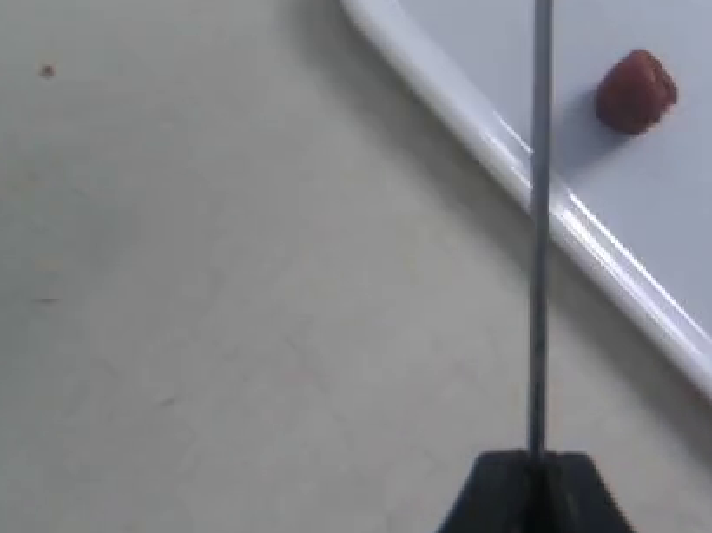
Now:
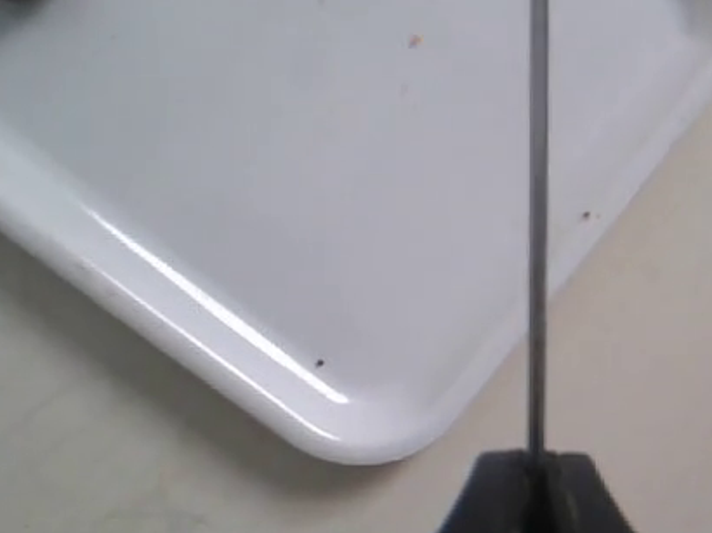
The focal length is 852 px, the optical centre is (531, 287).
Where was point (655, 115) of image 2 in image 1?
out of view
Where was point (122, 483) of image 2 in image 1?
[649, 485]
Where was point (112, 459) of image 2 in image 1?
[644, 465]
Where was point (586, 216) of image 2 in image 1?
out of view
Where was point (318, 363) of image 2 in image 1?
out of view
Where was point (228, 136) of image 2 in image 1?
out of view
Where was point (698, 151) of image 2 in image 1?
out of view
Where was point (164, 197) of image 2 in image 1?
[689, 272]
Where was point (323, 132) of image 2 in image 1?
out of view
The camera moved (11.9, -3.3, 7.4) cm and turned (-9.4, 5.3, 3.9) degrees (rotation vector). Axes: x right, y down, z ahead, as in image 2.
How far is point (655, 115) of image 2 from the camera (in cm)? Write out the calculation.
Match in image 1: out of view, so can't triangulate
Depth by eye ≈ 26.2 cm
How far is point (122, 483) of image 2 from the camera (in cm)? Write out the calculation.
Match in image 1: (649, 485)
Lens distortion: small
Without the rotation = (649, 485) rotated by (9.4, -5.3, -3.9) degrees = (576, 335)
Parallax in x = 576 − 122 = 454 px
Pixels from centre = 576 − 531 = 45 px
Depth = (focal length × move right − pixels from centre × move ahead) ÷ parallax = (852 × 11.9 − 45 × 7.4) ÷ 454 = (10138.8 − 333) ÷ 454 = 9805.8 ÷ 454 = 21.6 cm
